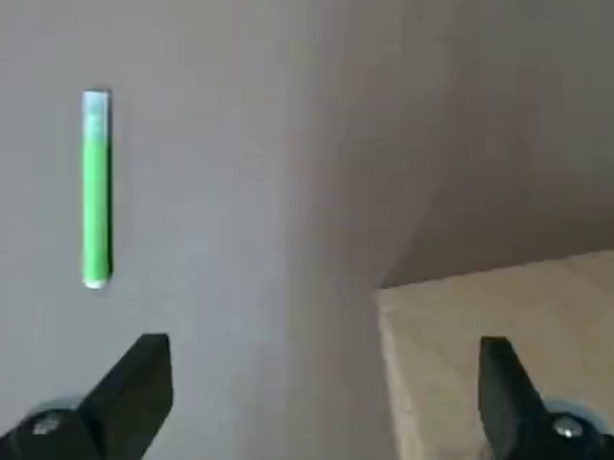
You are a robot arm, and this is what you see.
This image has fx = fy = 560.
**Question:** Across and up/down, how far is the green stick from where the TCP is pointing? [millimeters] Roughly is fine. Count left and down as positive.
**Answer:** (166, -9)

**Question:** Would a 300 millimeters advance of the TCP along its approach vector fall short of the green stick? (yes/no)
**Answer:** no

